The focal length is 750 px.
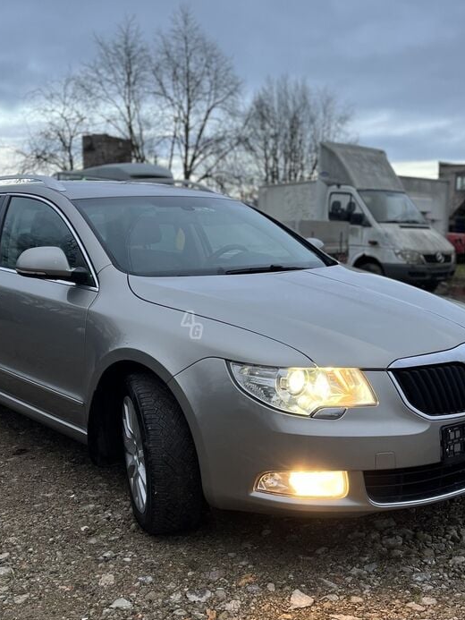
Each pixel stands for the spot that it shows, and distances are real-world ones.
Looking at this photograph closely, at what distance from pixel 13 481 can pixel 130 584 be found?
1.45m

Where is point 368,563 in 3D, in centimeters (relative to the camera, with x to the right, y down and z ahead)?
(57, 106, 319)

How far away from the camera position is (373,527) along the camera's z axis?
3.52 m

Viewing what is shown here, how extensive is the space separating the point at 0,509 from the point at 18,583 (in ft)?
2.67

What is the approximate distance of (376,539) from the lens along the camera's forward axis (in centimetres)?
340

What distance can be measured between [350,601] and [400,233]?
12301mm

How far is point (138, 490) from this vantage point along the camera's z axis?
3425 mm

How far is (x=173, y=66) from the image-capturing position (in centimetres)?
3544

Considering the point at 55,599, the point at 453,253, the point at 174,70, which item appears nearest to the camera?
the point at 55,599

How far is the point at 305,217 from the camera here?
55.4 feet

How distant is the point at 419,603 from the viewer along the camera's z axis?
2.90 m

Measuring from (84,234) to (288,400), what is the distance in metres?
1.64

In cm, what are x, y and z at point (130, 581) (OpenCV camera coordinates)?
(-42, 111, 304)

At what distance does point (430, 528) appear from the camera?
138 inches

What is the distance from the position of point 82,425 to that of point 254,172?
126ft

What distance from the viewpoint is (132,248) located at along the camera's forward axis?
3924mm

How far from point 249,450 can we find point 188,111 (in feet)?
113

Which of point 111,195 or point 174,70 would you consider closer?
point 111,195

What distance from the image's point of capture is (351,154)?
16.2m

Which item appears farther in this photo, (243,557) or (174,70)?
(174,70)

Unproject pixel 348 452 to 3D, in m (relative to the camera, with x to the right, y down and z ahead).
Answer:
(0.43, 0.53, 2.85)

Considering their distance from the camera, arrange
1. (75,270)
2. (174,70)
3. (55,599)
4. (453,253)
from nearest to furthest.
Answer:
(55,599) < (75,270) < (453,253) < (174,70)

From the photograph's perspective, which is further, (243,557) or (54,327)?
(54,327)
